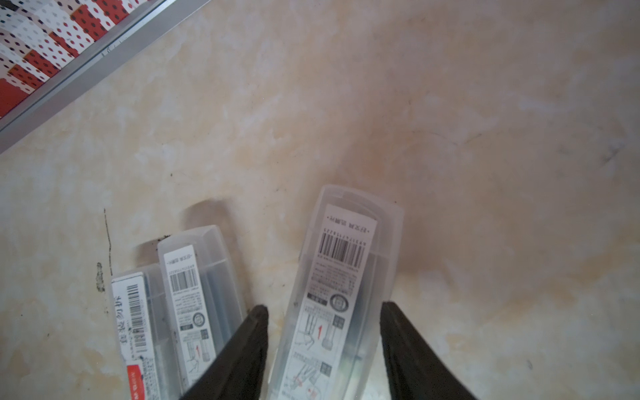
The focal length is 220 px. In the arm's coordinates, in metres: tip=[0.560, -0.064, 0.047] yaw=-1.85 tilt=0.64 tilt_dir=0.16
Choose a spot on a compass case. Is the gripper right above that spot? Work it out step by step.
Compass case: at (349, 242)
Spot straight below the gripper: (326, 319)
Offset right in the picture ≈ 0.010 m
Offset up in the picture ≈ 0.032 m
Picture right, in the arm's axes = (cos(yaw), sin(yaw)) = (cos(-1.85), sin(-1.85)) = (-0.276, -0.961)
Picture up, in the arm's axes = (-sin(yaw), cos(yaw)) = (0.961, -0.276)
Move = offset right × picture right + offset up × picture up = 0.010 × (-0.276, -0.961) + 0.032 × (0.961, -0.276) = (0.028, -0.018) m
Goal = tip + move = (0.560, -0.064) + (0.028, -0.018) = (0.588, -0.082) m
Length of the move = √(0.028² + (-0.018)²) = 0.033 m
Lined up (within 0.02 m)? 0.033 ≥ 0.02, so no
